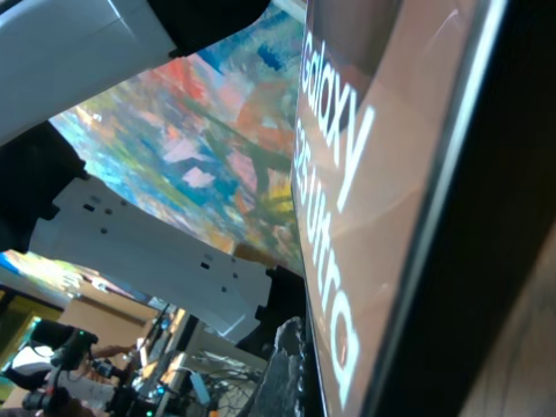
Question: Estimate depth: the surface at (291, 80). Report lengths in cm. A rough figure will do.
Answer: 88 centimetres

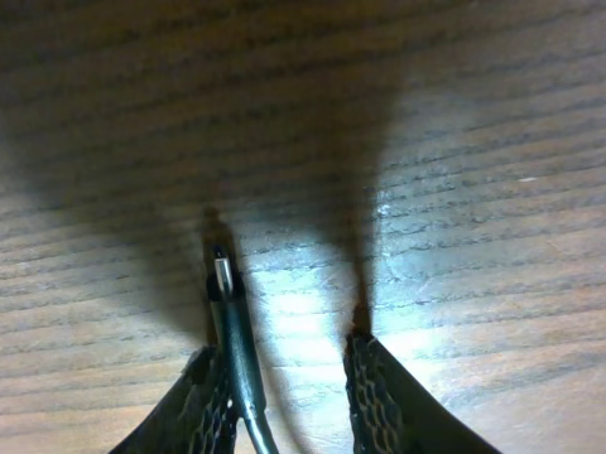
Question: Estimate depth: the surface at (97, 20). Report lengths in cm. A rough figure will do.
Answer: 5 centimetres

